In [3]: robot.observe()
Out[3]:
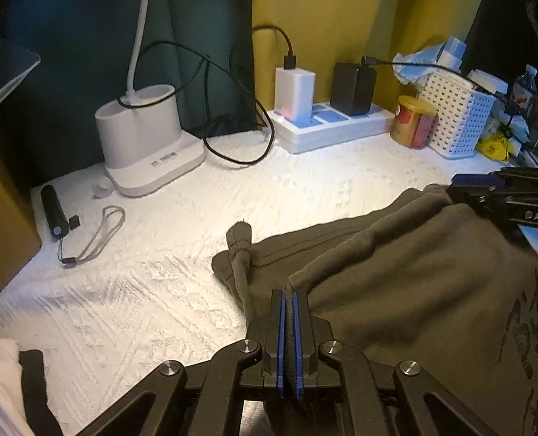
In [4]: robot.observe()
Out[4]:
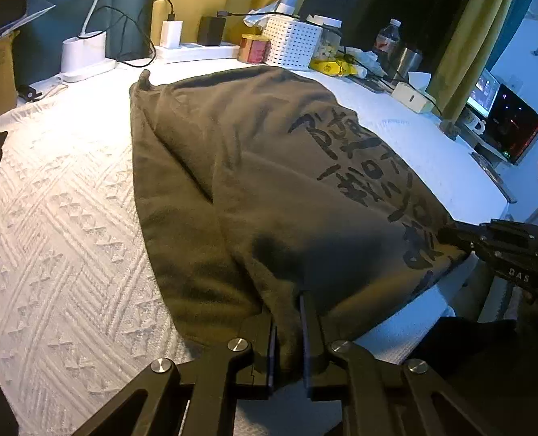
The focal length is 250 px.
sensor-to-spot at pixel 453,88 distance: 23.9 inches.
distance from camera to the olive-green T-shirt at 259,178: 6.5 inches.
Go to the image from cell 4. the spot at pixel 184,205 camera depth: 5.8 inches.
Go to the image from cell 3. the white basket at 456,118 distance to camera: 9.3 inches.
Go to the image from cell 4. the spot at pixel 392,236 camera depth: 6.6 inches.
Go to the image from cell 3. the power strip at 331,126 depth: 10.1 inches.
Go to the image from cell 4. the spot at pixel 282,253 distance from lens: 5.0 inches.
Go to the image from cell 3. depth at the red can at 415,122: 10.3 inches.
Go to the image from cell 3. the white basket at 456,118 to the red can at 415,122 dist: 2.4 inches.
